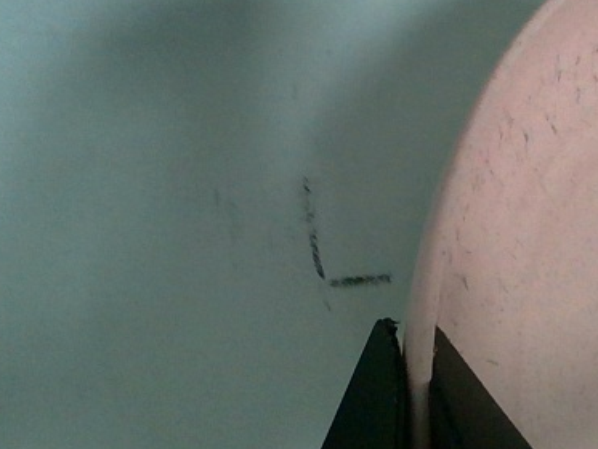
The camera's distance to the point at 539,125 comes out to 13.9cm.
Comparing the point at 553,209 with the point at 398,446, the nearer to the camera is the point at 398,446.
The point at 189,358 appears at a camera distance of 15.5cm.
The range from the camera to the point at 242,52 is 18.3cm.
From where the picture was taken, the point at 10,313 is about 15.0cm away.
